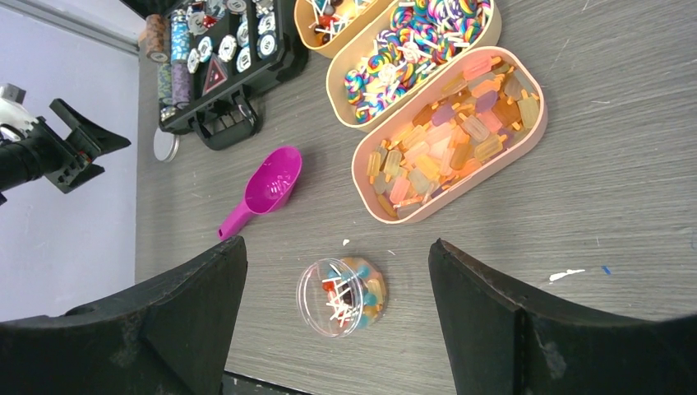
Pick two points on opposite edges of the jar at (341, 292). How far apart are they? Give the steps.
Real size ≈ 8.9 cm
Opposite edges: (341, 258), (341, 336)
Apparent size = 336 - 258 = 78 px
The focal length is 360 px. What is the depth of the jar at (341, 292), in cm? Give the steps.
Distance from the camera = focal length · real size / apparent size = 360 · 8.9 / 78 = 41.1 cm
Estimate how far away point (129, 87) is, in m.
0.891
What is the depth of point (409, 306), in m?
0.382
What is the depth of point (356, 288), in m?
0.384
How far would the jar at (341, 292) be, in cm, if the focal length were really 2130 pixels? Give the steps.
Distance from the camera = focal length · real size / apparent size = 2130 · 8.9 / 78 = 243.0 cm
